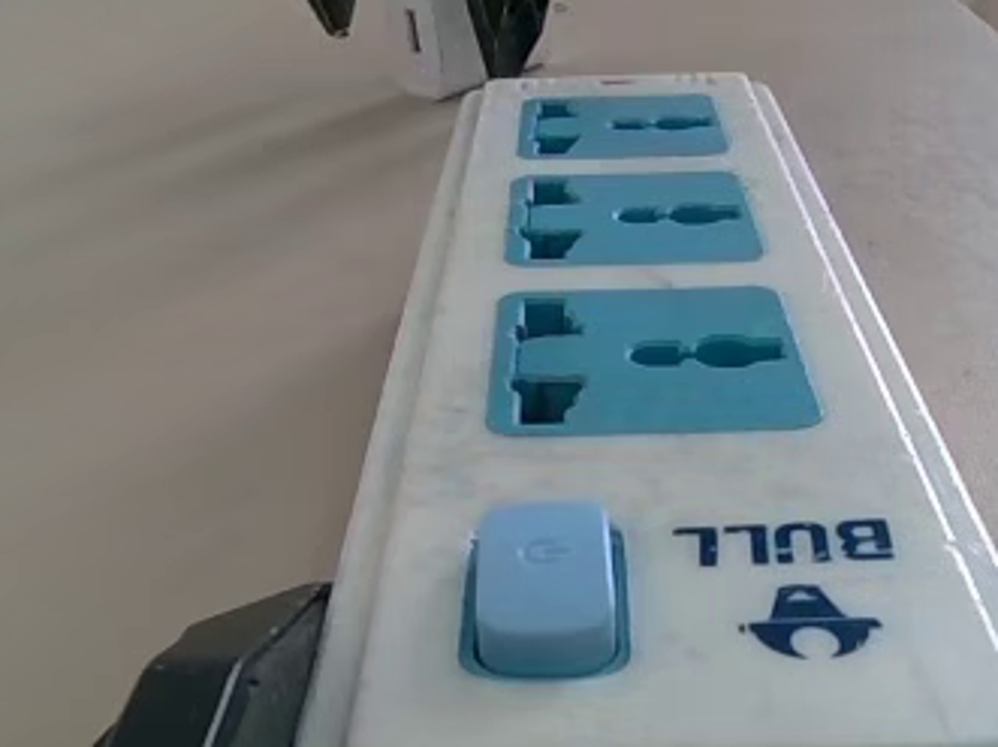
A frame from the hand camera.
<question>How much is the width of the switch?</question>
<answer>About 1.0 centimetres.</answer>
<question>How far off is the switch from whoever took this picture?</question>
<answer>I'd estimate 9.3 centimetres.</answer>
